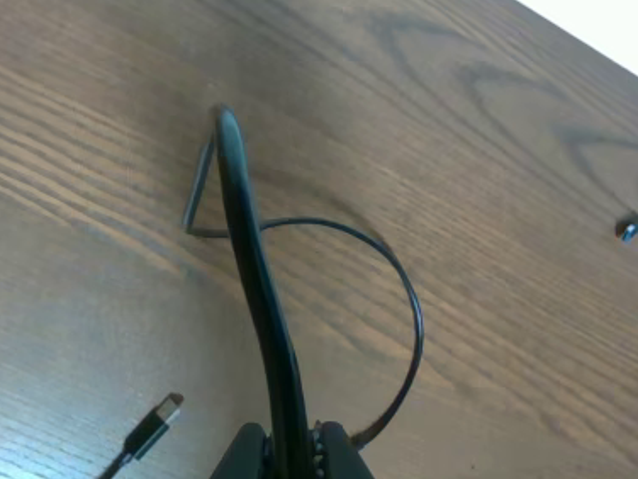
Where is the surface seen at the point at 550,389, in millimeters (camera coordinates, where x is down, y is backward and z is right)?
(122, -449, 187)

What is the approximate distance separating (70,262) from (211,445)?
0.150 metres

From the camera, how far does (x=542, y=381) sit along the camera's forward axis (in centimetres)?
44.8

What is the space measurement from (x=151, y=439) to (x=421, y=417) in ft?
0.635

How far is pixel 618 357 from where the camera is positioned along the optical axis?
478 millimetres

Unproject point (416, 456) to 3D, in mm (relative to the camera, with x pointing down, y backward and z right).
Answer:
(158, -400, 71)

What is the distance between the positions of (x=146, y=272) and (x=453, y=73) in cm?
30.2

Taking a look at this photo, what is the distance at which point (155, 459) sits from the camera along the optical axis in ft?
1.116

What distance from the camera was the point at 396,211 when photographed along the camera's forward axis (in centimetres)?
43.2

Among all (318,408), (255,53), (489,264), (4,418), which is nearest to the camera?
(4,418)

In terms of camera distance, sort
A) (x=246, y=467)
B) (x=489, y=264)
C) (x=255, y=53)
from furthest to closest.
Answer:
(x=489, y=264) > (x=255, y=53) > (x=246, y=467)

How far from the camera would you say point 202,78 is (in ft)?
1.309

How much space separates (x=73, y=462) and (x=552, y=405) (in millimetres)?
359

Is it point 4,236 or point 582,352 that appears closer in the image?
point 4,236

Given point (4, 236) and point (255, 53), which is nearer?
point (4, 236)

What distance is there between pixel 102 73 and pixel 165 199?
0.319 feet

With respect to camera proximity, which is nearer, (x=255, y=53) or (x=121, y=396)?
(x=121, y=396)

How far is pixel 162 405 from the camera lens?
34.8 cm

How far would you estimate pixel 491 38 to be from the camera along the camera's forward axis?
19.53 inches

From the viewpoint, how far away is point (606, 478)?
1.482ft

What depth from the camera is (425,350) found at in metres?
0.418

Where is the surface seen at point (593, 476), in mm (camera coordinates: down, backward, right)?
(192, -448, 222)

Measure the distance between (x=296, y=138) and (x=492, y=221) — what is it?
177 millimetres
